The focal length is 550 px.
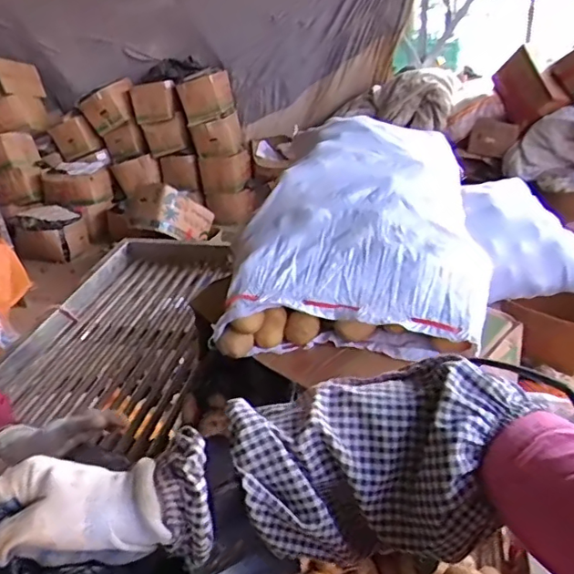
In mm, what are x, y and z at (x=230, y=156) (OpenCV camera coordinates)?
(-271, -621, 2613)

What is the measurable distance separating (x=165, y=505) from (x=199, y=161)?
8.150 ft

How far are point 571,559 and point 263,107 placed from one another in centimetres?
243.6

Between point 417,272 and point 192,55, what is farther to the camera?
point 192,55

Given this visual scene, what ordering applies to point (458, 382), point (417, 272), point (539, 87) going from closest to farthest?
1. point (458, 382)
2. point (417, 272)
3. point (539, 87)

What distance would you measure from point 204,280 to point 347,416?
41.23 inches

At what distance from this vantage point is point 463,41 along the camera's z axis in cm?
186.7

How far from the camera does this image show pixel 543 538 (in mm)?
301

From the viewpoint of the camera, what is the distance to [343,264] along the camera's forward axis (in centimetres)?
71.1

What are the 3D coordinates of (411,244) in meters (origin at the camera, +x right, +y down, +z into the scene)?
(0.156, -0.053, 0.690)

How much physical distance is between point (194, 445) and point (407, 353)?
1.314 ft

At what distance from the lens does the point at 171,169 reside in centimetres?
279.5

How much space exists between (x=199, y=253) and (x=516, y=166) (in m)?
1.003

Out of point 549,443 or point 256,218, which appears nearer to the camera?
point 549,443

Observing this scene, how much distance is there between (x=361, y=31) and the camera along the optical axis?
2017mm

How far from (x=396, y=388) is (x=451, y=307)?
12.18 inches

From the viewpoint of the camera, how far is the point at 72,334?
1197mm

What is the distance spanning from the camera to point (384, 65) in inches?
77.44

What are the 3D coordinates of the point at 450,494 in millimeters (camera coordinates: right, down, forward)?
(97, 123, 325)

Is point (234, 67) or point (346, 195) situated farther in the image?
point (234, 67)

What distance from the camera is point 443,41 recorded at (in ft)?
6.435

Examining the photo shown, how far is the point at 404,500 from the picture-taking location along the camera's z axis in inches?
14.22

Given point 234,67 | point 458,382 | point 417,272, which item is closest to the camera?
point 458,382
